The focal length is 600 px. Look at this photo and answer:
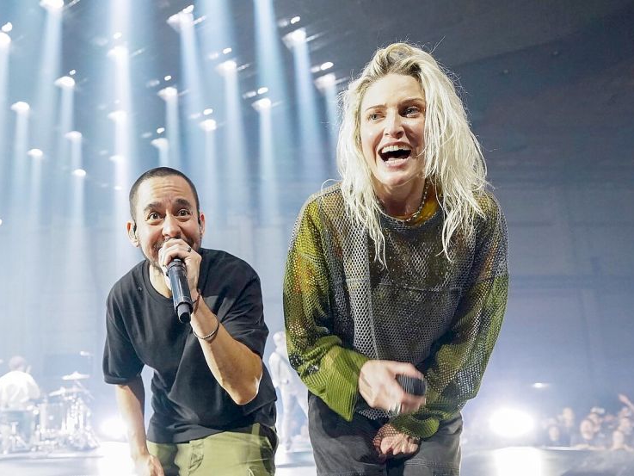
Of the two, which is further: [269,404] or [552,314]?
[552,314]

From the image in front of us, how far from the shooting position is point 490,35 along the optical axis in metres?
7.03

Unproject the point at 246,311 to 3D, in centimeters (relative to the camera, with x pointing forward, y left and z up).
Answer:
(147, 17, -18)

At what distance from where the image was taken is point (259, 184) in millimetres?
8327

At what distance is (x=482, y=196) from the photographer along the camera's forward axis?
4.19 feet

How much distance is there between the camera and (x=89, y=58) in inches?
277

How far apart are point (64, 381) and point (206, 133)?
3.64 meters

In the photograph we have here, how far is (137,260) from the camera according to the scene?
8.47 meters

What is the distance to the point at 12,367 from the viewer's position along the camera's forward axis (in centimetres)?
654

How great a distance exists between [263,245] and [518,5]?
424 cm

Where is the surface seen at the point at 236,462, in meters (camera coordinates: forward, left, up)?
(1.45, 0.20, -0.55)

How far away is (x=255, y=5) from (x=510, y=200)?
414 cm

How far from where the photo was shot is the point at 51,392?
261 inches

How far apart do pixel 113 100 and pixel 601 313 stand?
6632 millimetres

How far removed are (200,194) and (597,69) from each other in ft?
17.3

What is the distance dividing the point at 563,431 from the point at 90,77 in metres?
6.81

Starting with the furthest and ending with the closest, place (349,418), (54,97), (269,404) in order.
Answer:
(54,97)
(269,404)
(349,418)

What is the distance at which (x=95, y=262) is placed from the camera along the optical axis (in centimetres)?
830

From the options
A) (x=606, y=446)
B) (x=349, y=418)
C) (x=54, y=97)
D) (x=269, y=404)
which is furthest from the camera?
(x=54, y=97)

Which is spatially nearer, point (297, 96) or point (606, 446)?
point (606, 446)

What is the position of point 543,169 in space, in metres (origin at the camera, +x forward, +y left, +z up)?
(7.99, -2.96, 0.90)

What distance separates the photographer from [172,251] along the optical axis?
3.91 feet

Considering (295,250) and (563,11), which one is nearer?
(295,250)
